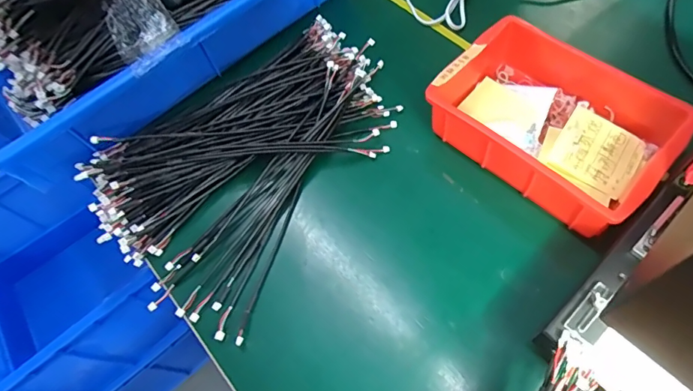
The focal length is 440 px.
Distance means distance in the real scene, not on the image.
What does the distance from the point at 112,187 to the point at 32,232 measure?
0.73m

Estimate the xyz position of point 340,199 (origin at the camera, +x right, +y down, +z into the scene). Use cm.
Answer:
(-0.5, 0.4, 42.8)

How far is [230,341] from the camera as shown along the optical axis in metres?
0.38

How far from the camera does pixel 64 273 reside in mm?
1047

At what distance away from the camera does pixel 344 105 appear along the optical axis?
0.46 m

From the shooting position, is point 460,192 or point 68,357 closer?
point 460,192

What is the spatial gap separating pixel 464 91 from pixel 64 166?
16.64 inches

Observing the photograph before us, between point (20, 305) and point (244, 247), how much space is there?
2.937 feet

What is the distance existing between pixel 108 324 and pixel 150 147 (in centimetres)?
51.5

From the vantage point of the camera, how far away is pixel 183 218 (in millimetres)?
440

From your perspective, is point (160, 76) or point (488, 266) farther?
point (160, 76)

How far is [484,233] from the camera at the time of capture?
38.5cm

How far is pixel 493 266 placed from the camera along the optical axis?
368 millimetres

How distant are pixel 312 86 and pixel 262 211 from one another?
0.15m

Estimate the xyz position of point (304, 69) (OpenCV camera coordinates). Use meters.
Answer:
(-0.045, -0.139, 0.484)

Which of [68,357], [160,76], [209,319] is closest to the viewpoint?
[209,319]

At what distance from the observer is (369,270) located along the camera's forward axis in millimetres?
388

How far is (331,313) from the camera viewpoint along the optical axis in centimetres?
37.5

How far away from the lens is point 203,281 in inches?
16.11

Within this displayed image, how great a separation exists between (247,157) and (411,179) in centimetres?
17.0

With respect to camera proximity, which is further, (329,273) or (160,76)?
(160,76)

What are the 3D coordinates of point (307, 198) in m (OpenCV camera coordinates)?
(-0.037, 0.003, 0.434)

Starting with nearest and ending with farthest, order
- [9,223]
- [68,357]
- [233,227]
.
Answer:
[233,227], [68,357], [9,223]
